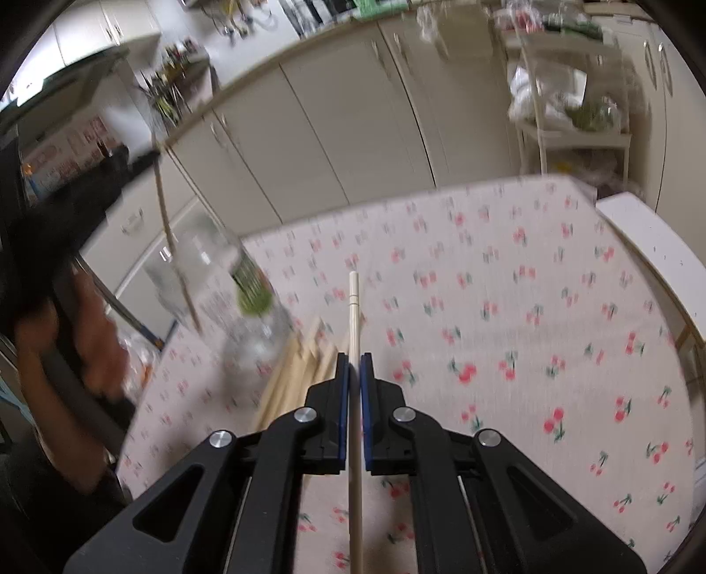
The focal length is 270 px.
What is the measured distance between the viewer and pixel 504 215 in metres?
0.220

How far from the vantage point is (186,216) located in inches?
45.23

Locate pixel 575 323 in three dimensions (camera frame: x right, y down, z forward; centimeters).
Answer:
(14.3, 1.8, 13.3)

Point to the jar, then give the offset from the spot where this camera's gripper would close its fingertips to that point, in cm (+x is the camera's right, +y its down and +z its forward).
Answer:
(230, 300), offset (-9.3, -3.3, 5.5)

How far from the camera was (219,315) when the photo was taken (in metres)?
0.183

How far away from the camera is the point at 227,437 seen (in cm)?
6.5

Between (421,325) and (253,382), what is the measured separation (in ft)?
0.469

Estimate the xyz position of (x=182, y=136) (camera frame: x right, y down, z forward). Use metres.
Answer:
(-0.832, -0.766, 0.937)

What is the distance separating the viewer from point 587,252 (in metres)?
0.157

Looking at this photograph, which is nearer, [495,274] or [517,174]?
[495,274]

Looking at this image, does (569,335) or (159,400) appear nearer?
(569,335)

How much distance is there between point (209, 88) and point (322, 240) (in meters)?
1.657

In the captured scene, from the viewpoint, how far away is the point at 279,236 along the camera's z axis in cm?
35.8

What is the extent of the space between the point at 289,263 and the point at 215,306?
5.40 inches

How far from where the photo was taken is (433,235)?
240 millimetres

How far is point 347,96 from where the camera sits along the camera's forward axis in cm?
75.2

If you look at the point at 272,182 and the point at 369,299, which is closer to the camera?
the point at 369,299

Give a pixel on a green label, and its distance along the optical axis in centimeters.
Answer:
(252,292), 19.7 centimeters

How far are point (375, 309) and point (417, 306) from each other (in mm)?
33
